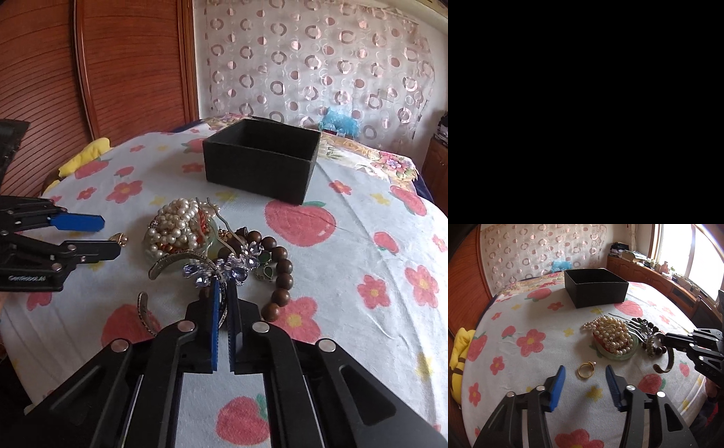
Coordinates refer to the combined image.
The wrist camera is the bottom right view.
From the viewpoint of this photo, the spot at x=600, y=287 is 7.6 in away.
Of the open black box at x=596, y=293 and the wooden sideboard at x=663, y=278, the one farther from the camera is the wooden sideboard.
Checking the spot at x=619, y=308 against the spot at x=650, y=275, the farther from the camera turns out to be the spot at x=650, y=275.
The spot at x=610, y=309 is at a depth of 8.8 in.
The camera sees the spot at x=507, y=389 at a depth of 4.2 in.
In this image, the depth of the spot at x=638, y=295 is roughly 11.5 in.
